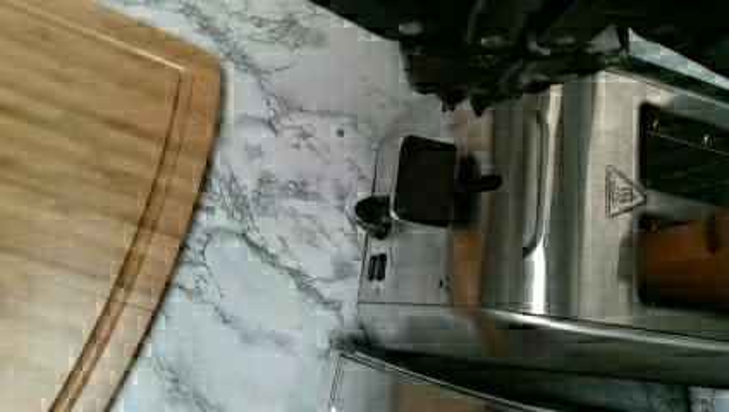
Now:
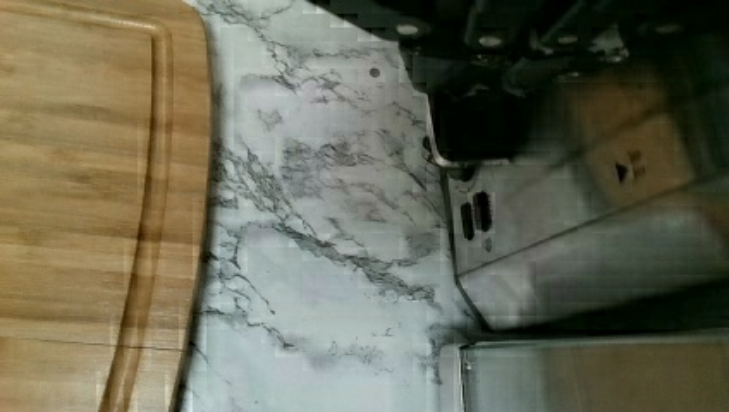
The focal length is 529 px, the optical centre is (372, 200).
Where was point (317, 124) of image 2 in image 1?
[287, 163]
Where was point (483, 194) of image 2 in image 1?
[384, 256]
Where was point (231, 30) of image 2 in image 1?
[239, 76]
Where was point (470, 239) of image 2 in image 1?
[370, 281]
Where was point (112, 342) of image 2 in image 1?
[106, 295]
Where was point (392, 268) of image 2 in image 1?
[316, 283]
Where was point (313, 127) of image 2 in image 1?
[284, 166]
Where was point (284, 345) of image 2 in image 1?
[224, 321]
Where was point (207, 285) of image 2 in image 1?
[179, 267]
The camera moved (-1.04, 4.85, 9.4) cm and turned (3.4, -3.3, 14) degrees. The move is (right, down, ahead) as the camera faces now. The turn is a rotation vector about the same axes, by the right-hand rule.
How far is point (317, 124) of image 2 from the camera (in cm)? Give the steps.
Match in image 1: (287, 163)
Lens distortion: small
Without the rotation = (287, 163) rotated by (-3.4, 3.3, -14) degrees = (315, 212)
Disparity in y = 212 - 124 = 88 px
Pixels from centre = 212 - 200 = 12 px
Depth = (focal length × move down - pixels from centre × move ahead) / disparity = (529 × 4.85 - 12 × 9.4) / 88 = (2565.65 - 112.8) / 88 = 2452.85 / 88 = 27.9 cm
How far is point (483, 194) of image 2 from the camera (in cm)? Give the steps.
Match in image 1: (384, 256)
Lens distortion: small
Without the rotation = (384, 256) rotated by (-3.4, 3.3, -14) degrees = (432, 280)
Disparity in y = 280 - 194 = 86 px
Pixels from centre = 280 - 200 = 80 px
Depth = (focal length × move down - pixels from centre × move ahead) / disparity = (529 × 4.85 - 80 × 9.4) / 86 = (2565.65 - 752) / 86 = 1813.65 / 86 = 21.1 cm
